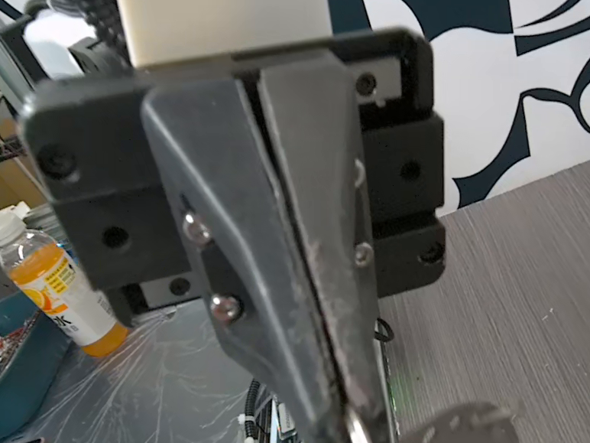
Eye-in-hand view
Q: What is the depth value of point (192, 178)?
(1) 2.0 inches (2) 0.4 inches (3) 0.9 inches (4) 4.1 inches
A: 4
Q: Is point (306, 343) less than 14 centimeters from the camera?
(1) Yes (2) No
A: 1
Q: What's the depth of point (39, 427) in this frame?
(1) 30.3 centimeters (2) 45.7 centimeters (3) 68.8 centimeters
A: 3
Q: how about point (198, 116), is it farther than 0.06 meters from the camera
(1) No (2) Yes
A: 2
